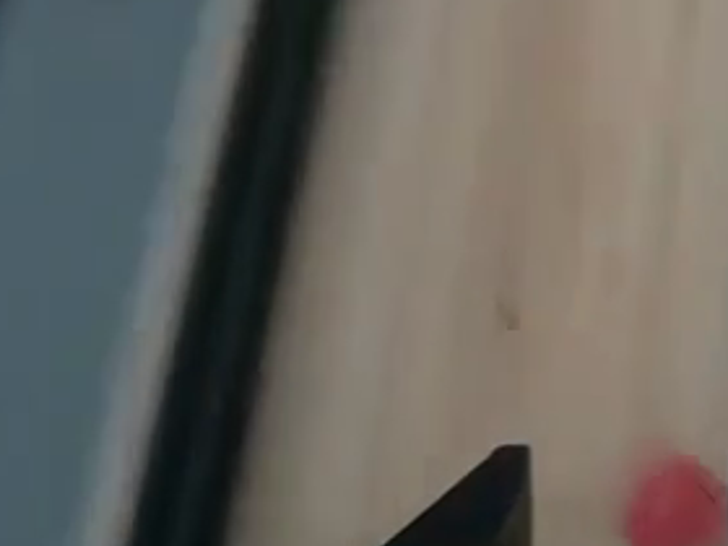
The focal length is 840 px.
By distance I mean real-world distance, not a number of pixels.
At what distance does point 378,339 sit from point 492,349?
1.19 inches

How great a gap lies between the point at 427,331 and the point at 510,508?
0.133 m

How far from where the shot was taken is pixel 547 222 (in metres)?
0.216

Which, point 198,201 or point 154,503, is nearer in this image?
point 154,503

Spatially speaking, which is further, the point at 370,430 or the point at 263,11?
the point at 263,11

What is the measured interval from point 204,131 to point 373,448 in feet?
0.319

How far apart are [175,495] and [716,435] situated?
0.132m

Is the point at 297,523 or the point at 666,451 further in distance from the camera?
the point at 297,523

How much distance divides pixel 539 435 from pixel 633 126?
0.085 m

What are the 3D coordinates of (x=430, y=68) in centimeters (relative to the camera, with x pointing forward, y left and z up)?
(24.1, -1.9, 5.6)

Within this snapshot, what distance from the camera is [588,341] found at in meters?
0.203

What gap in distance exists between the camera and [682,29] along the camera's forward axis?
0.724ft

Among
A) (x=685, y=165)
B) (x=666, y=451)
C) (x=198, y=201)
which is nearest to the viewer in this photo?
(x=666, y=451)

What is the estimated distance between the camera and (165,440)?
21.8cm

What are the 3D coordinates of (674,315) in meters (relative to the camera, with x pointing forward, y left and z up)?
(0.198, -0.076, -0.010)

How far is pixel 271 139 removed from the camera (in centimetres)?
24.5

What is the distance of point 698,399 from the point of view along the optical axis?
190mm

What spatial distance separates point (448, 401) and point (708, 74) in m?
0.110

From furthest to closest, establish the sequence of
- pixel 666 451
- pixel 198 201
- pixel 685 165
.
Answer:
pixel 198 201 > pixel 685 165 > pixel 666 451

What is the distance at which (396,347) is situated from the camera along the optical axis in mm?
219

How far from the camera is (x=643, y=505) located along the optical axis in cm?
18.6

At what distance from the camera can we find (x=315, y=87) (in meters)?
0.251

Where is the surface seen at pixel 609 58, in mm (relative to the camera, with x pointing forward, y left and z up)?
(225, -66, 58)
